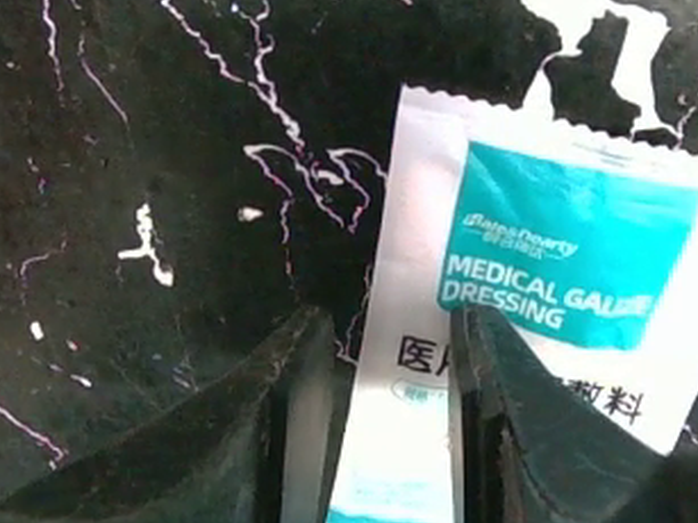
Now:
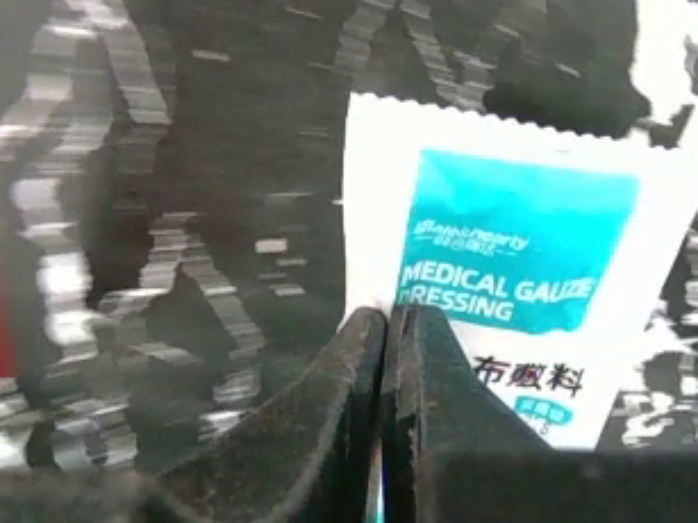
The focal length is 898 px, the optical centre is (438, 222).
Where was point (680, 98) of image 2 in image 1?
[590, 9]
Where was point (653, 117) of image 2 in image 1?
[562, 49]
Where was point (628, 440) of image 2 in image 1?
hidden
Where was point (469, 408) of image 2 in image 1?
on the gripper
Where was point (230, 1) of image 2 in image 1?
out of view
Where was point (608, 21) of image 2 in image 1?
out of view
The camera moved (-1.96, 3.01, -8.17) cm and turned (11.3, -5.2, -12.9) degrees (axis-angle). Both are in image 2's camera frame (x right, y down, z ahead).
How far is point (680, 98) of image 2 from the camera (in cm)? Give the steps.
Same point in image 1: (590, 9)
Lens distortion: small
Corrected for the turn = (590, 9) rotated by (-11.3, 5.2, 12.9) degrees = (695, 234)
Shift in y = 234 - 98 = 136 px
Pixels from centre = 234 - 222 = 12 px
Depth = (focal length × move down - pixels from centre × move ahead) / shift = (898 × 3.01 - 12 × (-8.17)) / 136 = (2702.98 - (-98.04)) / 136 = 2801.02 / 136 = 20.6 cm
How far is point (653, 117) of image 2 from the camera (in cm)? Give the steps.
Same point in image 1: (562, 49)
Lens distortion: small
Corrected for the turn = (562, 49) rotated by (-11.3, 5.2, 12.9) degrees = (659, 267)
Shift in y = 267 - 117 = 150 px
Pixels from centre = 267 - 222 = 45 px
Depth = (focal length × move down - pixels from centre × move ahead) / shift = (898 × 3.01 - 45 × (-8.17)) / 150 = (2702.98 - (-367.65)) / 150 = 3070.63 / 150 = 20.5 cm
